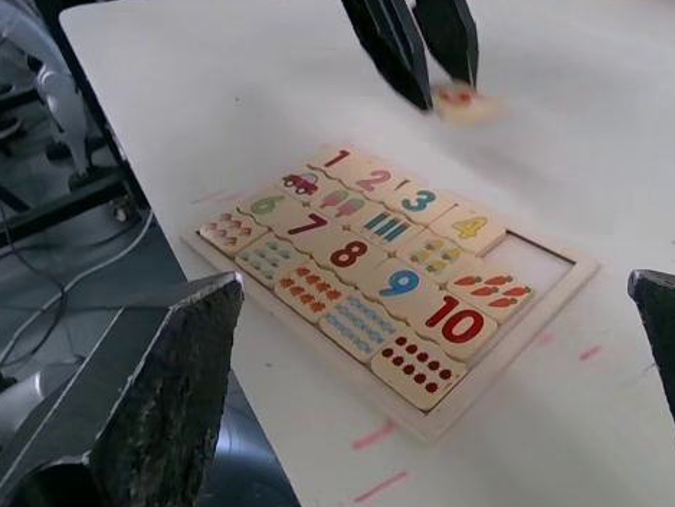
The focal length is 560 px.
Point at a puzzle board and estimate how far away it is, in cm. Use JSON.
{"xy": [403, 280], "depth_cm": 28.3}
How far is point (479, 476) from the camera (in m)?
0.209
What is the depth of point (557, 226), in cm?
30.4
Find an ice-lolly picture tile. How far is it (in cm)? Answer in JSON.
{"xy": [269, 258], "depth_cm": 30.7}
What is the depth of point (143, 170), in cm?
39.8
